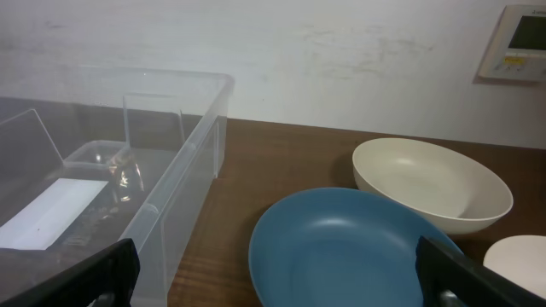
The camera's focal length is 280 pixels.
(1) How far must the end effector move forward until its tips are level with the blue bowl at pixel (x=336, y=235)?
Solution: 18.8 centimeters
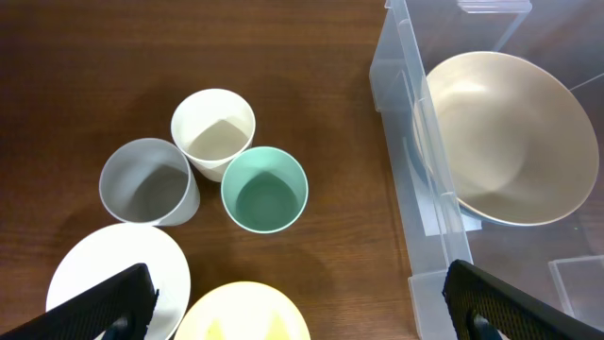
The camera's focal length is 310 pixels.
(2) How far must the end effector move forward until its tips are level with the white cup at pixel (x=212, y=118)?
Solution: 25.0 centimeters
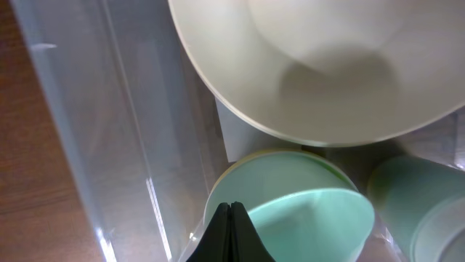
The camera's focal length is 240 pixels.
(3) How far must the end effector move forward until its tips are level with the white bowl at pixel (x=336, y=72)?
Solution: 12.1 centimeters
